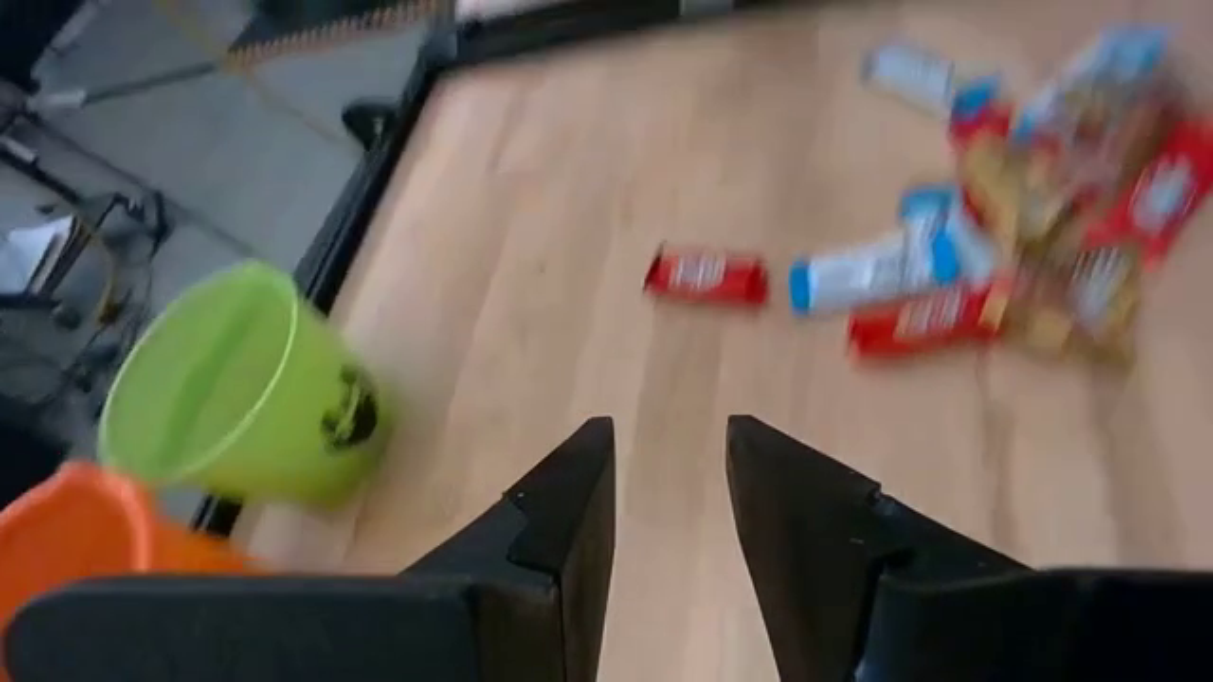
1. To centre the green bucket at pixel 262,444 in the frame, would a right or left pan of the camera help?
left
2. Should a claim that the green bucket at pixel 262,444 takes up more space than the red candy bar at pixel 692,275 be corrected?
no
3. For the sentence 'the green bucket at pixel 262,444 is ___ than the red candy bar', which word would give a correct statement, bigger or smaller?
bigger
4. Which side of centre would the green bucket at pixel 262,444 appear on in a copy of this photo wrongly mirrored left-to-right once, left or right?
right
